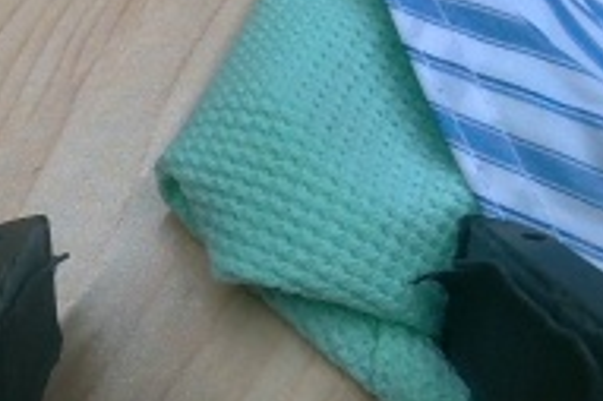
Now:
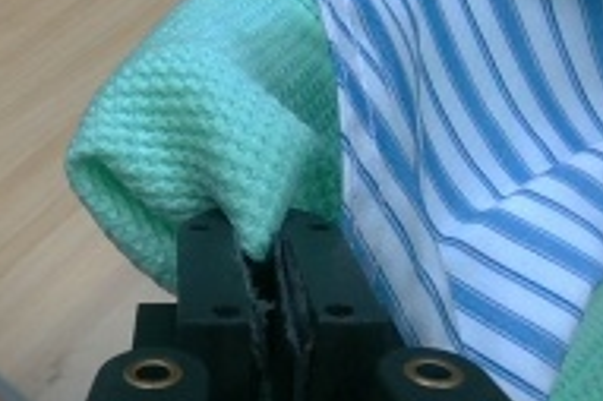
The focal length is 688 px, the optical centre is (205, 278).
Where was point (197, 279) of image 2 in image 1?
on the gripper
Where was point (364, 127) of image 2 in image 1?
moved
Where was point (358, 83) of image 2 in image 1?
moved
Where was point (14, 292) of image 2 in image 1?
out of view
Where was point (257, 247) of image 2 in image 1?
moved
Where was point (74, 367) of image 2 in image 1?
out of view
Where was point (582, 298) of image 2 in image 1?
out of view
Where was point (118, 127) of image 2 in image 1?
moved
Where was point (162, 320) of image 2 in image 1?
on the gripper
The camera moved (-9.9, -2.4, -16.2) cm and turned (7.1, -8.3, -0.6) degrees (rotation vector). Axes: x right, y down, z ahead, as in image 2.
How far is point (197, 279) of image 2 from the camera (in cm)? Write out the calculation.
Match in image 1: it moves with the camera, so can't triangulate
Depth ≈ 9.1 cm
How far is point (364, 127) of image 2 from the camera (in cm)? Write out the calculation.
Match in image 1: it moved, so can't triangulate
Depth ≈ 10.2 cm
